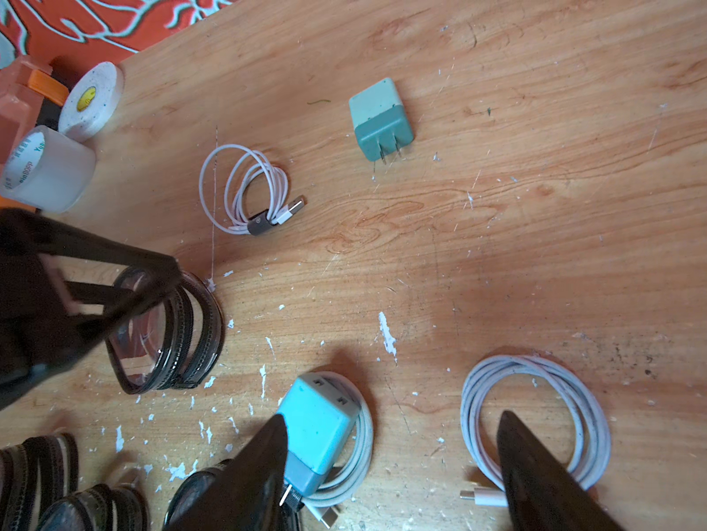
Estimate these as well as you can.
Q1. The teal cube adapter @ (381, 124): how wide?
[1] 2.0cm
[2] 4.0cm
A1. [2] 4.0cm

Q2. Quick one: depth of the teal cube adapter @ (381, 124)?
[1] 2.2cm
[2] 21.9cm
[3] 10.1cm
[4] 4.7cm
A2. [2] 21.9cm

